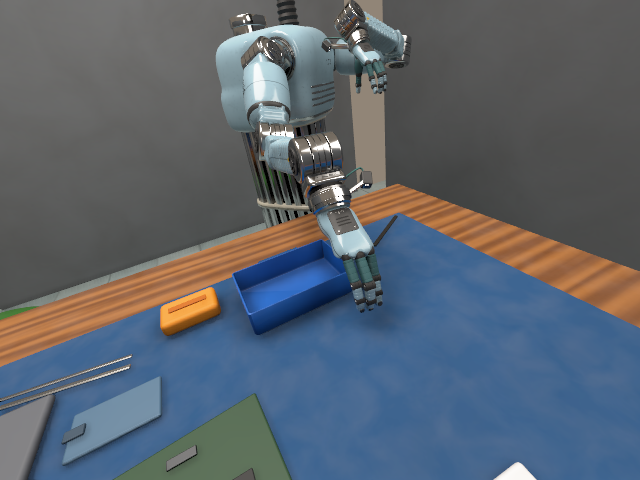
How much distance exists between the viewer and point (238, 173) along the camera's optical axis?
2.218 m

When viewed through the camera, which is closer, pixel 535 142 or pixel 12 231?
pixel 535 142

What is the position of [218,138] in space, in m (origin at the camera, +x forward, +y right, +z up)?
(2.053, -0.738, 0.738)

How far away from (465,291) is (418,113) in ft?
5.187

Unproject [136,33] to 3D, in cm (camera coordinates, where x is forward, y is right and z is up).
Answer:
(163.6, -106.4, 119.7)

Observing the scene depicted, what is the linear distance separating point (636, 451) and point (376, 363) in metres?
0.235

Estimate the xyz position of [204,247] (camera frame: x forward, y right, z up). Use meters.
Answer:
(2.247, -0.919, -0.060)

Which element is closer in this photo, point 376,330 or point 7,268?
point 376,330

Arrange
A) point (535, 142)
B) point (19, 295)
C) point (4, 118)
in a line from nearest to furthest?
point (535, 142) < point (4, 118) < point (19, 295)

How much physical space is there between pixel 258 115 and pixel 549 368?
728 millimetres

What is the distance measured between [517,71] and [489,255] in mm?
1120

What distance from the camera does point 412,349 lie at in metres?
0.365

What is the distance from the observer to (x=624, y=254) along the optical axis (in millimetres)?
1073

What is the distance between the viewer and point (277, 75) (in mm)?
734

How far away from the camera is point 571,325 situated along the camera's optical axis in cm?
36.3

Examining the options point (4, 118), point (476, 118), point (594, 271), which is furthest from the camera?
point (4, 118)

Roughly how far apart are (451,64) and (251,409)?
1714mm

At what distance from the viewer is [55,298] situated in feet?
6.286

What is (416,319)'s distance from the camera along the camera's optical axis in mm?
406

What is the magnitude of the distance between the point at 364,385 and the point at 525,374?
18.1 cm

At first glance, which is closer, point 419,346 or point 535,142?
point 419,346

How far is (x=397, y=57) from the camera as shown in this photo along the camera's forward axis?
39.77 inches

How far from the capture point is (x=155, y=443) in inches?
12.17
